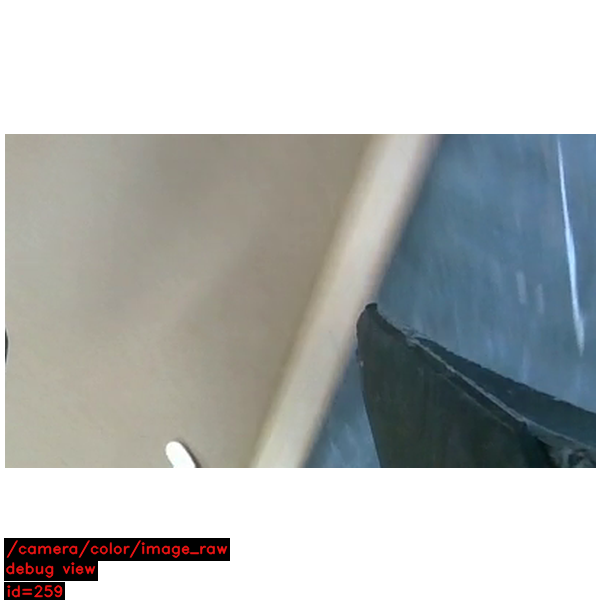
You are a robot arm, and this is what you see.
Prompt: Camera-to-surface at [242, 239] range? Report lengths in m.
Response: 0.229 meters

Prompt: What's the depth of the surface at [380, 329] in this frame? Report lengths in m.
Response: 0.138 meters

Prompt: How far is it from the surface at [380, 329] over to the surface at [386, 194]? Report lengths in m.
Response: 0.100 meters

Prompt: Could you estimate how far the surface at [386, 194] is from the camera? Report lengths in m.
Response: 0.228 meters

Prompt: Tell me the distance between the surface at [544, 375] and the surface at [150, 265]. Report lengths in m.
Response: 0.146 meters

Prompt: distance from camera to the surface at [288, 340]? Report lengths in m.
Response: 0.234 meters

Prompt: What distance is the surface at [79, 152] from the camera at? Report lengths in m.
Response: 0.224 meters

